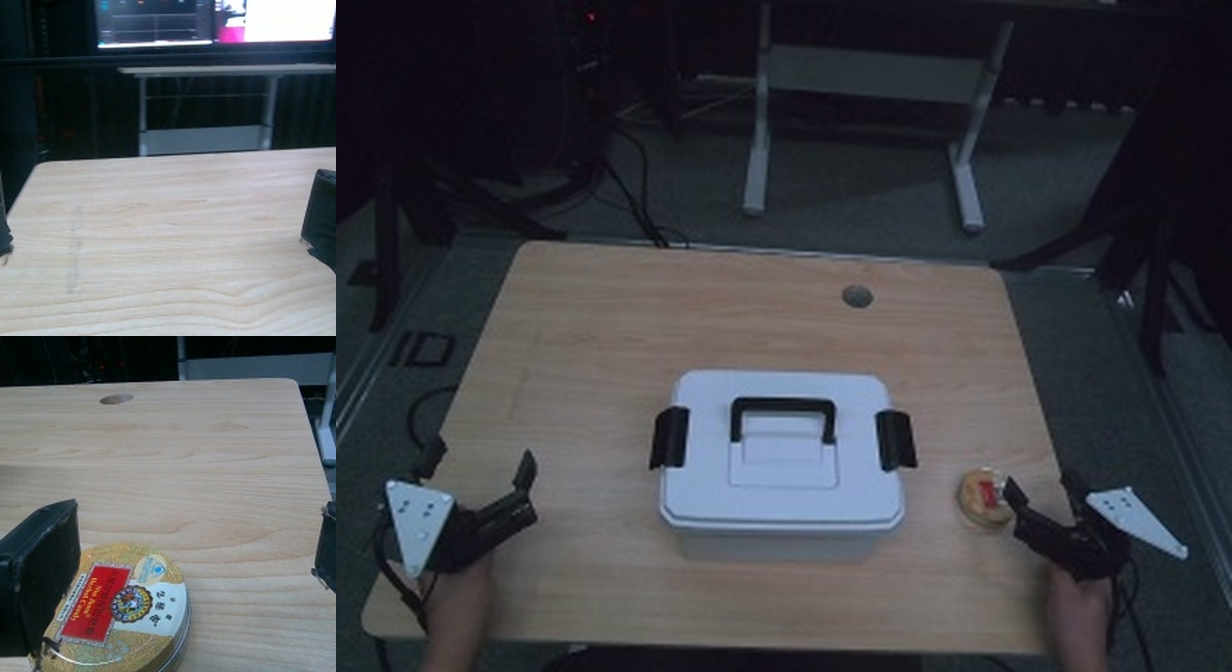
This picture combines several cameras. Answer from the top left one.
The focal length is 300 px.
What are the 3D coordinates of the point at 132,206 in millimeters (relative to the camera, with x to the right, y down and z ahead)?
(-44, 47, 367)

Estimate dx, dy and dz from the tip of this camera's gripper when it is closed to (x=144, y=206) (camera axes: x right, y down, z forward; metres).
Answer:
(-0.023, 0.039, 0.254)

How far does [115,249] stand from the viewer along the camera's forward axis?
27.9 centimetres

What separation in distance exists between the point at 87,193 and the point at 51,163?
0.159 metres

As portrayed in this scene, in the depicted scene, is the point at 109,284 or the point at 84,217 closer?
the point at 109,284

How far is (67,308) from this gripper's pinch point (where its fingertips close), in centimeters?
14.5

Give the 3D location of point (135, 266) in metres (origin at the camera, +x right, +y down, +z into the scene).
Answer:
(-0.029, 0.084, 0.256)

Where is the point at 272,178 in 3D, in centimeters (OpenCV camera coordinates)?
(14.9, 1.5, 46.6)

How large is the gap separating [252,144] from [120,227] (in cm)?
160.0

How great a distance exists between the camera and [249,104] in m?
1.674

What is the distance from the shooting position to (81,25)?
122.2 centimetres

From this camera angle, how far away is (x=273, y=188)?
43.1 cm

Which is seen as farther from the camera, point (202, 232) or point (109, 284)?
point (202, 232)

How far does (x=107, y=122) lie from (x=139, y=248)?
52.48 inches

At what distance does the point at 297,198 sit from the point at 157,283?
0.779 ft

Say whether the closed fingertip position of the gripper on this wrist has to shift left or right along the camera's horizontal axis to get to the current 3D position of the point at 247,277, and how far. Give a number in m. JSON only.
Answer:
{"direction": "right", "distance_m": 0.068}

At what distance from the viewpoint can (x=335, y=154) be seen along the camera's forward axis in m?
0.591

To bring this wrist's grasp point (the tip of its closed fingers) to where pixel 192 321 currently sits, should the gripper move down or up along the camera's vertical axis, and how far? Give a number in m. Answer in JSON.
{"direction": "down", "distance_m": 0.094}

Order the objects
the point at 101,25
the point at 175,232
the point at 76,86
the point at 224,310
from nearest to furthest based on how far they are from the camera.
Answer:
the point at 224,310, the point at 175,232, the point at 101,25, the point at 76,86

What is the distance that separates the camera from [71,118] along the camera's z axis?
57.89 inches

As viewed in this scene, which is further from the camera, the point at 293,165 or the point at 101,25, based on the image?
the point at 101,25

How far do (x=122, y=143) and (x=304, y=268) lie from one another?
1404 millimetres

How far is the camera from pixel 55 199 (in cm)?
37.7

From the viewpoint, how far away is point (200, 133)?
5.751 feet

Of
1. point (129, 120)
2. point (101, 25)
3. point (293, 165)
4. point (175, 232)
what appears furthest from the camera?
point (129, 120)

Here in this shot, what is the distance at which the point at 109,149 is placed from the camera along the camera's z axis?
5.237ft

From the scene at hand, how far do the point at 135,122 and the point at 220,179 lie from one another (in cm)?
118.8
